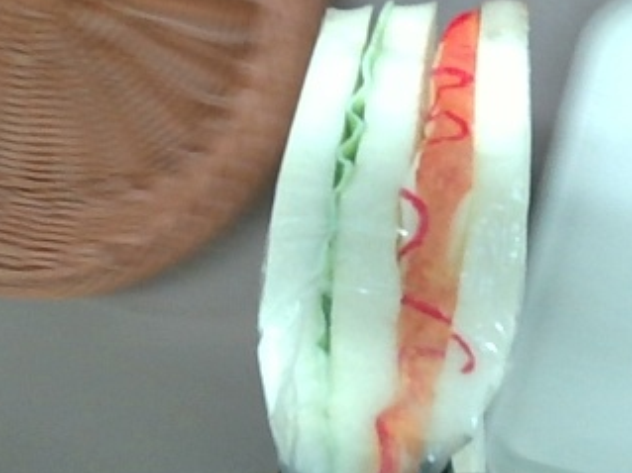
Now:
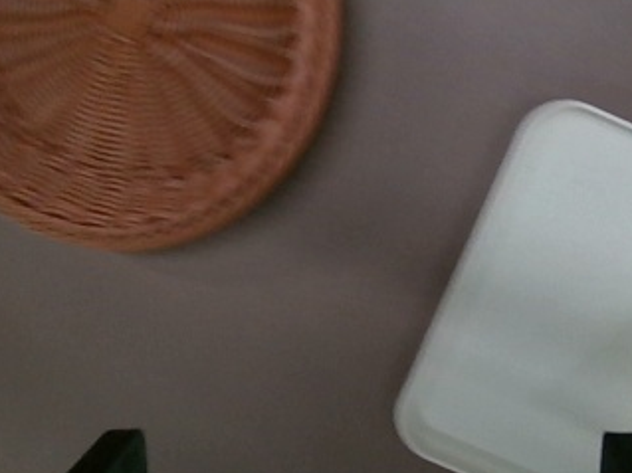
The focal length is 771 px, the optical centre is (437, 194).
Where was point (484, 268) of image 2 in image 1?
[563, 240]
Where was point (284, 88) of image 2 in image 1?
[254, 43]
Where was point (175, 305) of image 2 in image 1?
[169, 351]
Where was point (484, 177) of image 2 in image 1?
[545, 119]
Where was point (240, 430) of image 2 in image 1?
out of view
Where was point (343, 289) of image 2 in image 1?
hidden
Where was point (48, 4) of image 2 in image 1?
out of view
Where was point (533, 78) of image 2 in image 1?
out of view
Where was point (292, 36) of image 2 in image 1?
out of view
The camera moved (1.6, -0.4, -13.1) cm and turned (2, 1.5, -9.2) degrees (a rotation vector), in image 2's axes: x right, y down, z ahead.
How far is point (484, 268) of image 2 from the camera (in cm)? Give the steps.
Same point in image 1: (563, 240)
Lens distortion: small
Corrected for the turn = (563, 240) rotated by (-2, -1.5, 9.2) degrees = (532, 285)
Parallax in x = 532 - 484 = 48 px
Pixels from centre = 532 - 437 = 95 px
Depth = (focal length × move right - pixels from centre × move ahead) / parallax = (771 × 1.6 - 95 × (-13.1)) / 48 = (1233.6 - (-1244.5)) / 48 = 2478.1 / 48 = 51.6 cm
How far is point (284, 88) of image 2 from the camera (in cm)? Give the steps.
Same point in image 1: (254, 43)
Lens distortion: small
Corrected for the turn = (254, 43) rotated by (-2, -1.5, 9.2) degrees = (258, 41)
Parallax in y = 41 - 88 = -47 px
Pixels from centre = 41 - 194 = -153 px
Depth = (focal length × move down - pixels from centre × move ahead) / parallax = (771 × (-0.4) - (-153) × (-13.1)) / (-47) = (-308.4 - 2004.3) / (-47) = -2312.7 / (-47) = 49.2 cm
